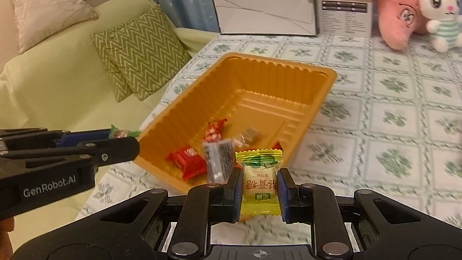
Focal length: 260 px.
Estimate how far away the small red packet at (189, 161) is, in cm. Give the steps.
True span ≈ 3.3 cm
Endpoints: (180, 169), (198, 154)
Span in pixels = sqrt((198 - 180)^2 + (169 - 154)^2) = 23 px
Distance from the camera = focal length * true span / span in pixels = 260 * 3.3 / 23 = 37.3 cm
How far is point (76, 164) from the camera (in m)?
0.109
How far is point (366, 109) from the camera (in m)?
0.397
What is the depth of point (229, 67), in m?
0.470
